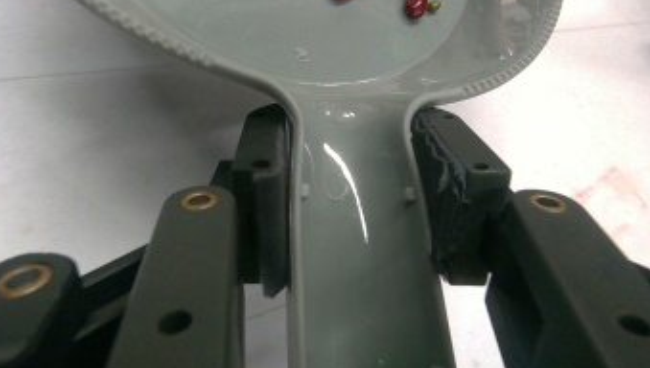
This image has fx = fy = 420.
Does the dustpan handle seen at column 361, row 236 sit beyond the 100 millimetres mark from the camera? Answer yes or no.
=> No.
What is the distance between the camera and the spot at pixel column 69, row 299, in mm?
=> It's 54 millimetres away.
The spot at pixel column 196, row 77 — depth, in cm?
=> It's about 15.1 centimetres away.
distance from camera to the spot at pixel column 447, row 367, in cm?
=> Somewhere near 7.4 centimetres.
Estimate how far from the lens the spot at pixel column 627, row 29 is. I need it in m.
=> It's 0.271 metres away.
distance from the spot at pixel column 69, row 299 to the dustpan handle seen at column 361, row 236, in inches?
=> About 2.0 inches apart.
